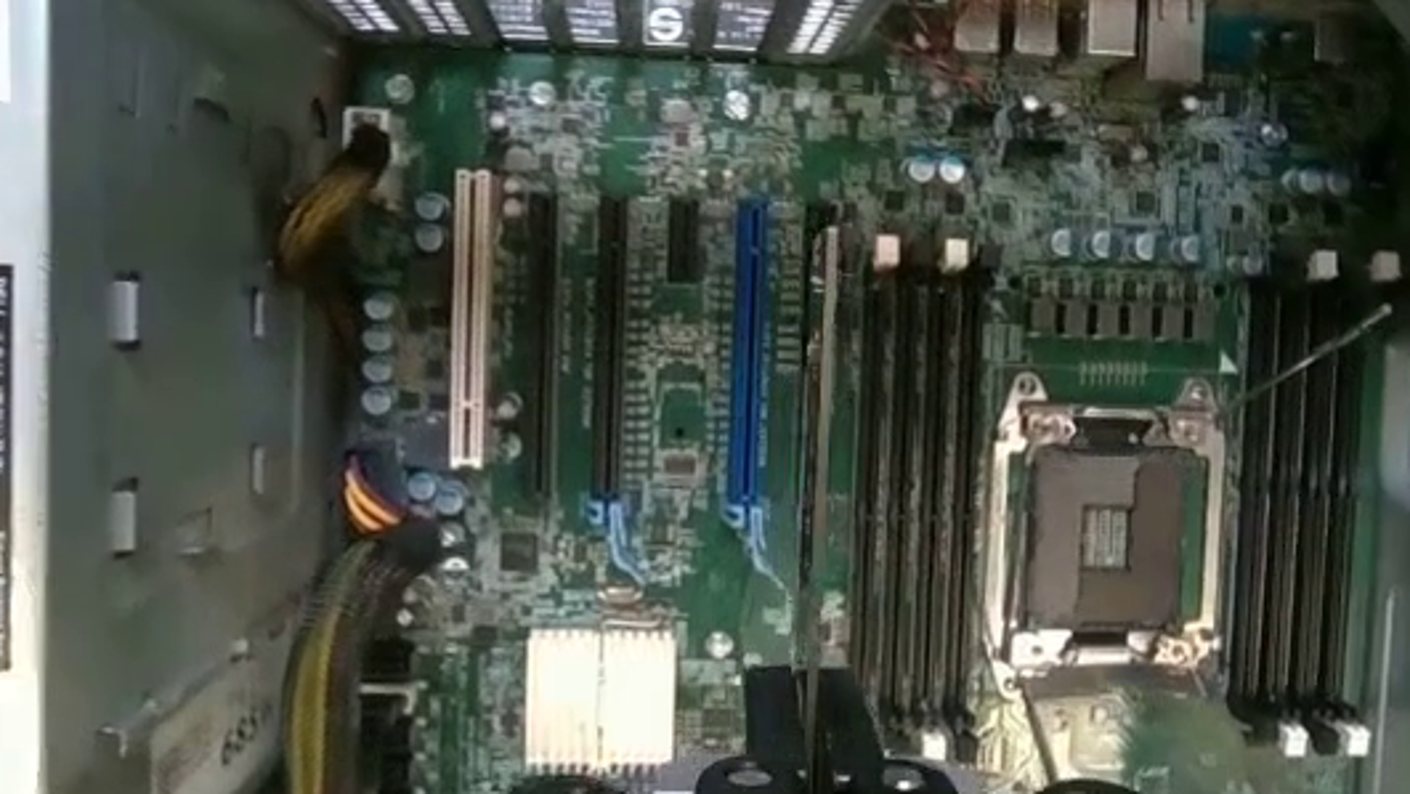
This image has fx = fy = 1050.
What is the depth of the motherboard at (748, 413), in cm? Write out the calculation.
True size ≈ 31.3 cm
Edge pixels: (356, 398), (1367, 437)
Apparent size = sqrt((1367 - 356)^2 + (437 - 398)^2) = 1012 px
Distance from the camera = focal length * true size / apparent size = 1050 * 31.3 / 1012 = 32.5 cm
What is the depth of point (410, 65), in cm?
30.7
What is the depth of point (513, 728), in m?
0.319
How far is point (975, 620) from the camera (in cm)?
32.6
